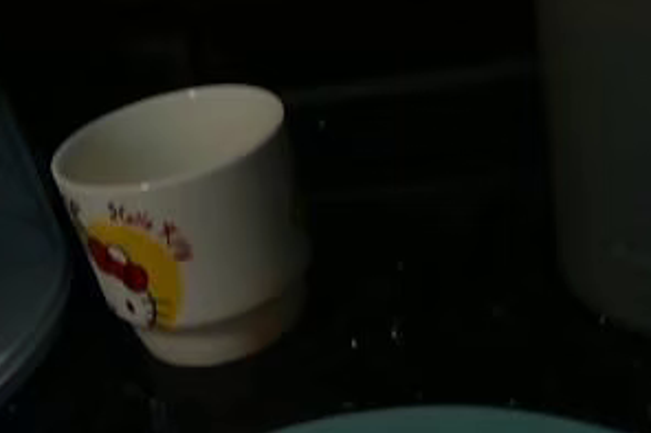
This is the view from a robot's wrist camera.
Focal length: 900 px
Checking: how far is the white cup from my camera right now? about 30.4 centimeters
How much jaw opening does the white cup require? about 7.9 centimeters
